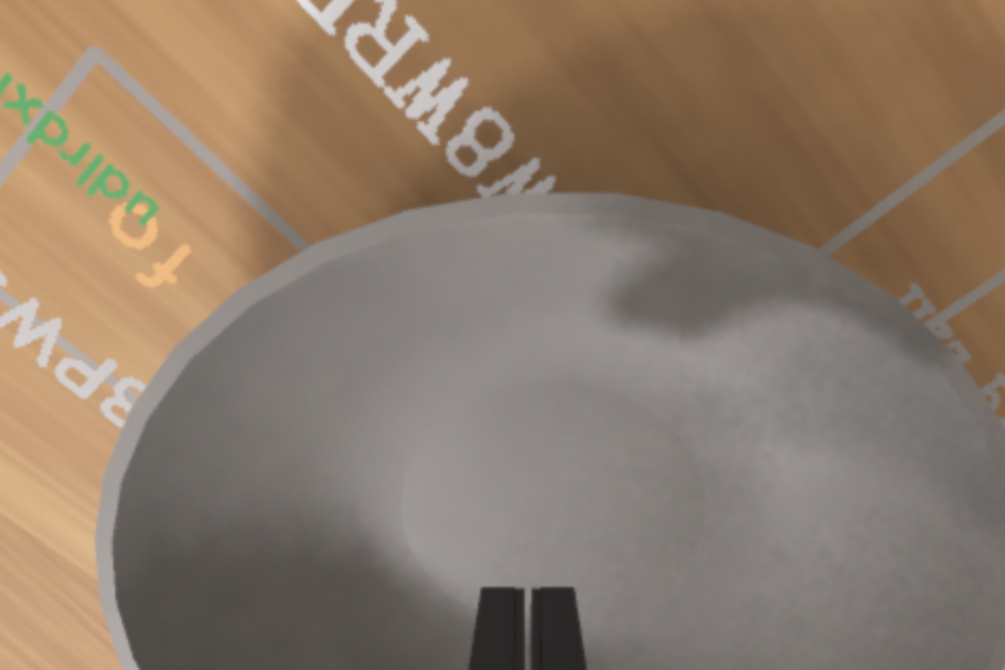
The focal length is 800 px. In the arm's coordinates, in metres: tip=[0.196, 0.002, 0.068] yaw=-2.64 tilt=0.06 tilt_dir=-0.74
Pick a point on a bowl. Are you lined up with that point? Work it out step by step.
Bowl: at (585, 447)
Where the gripper would land: (531, 481)
Gap right in the picture ≈ 0.012 m
Gap up in the picture ≈ 0.009 m
Picture right, in the arm's axes = (cos(yaw), sin(yaw)) = (cos(-2.64), sin(-2.64)) = (-0.877, -0.481)
Picture up, in the arm's axes = (-sin(yaw), cos(yaw)) = (0.481, -0.877)
Move = gap right × picture right + gap up × picture up = 0.012 × (-0.877, -0.481) + 0.009 × (0.481, -0.877) = (-0.006, -0.014) m
Target = tip + move = (0.196, 0.002) + (-0.006, -0.014) = (0.190, -0.012) m
Distance to move = √((-0.006)² + (-0.014)²) = 0.015 m
Lined up (within 0.02 m)? 0.015 < 0.02, so yes
